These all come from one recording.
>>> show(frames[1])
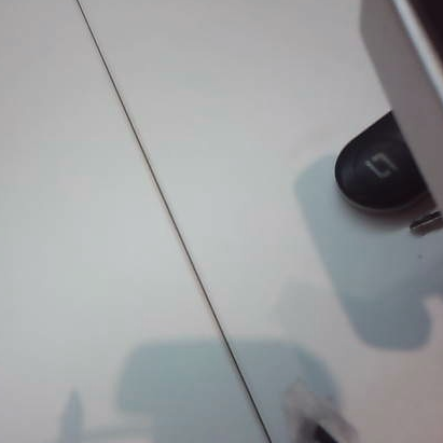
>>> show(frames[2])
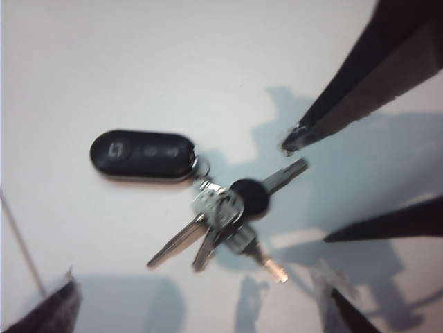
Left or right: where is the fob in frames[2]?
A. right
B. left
B
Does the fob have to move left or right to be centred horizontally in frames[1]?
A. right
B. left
B
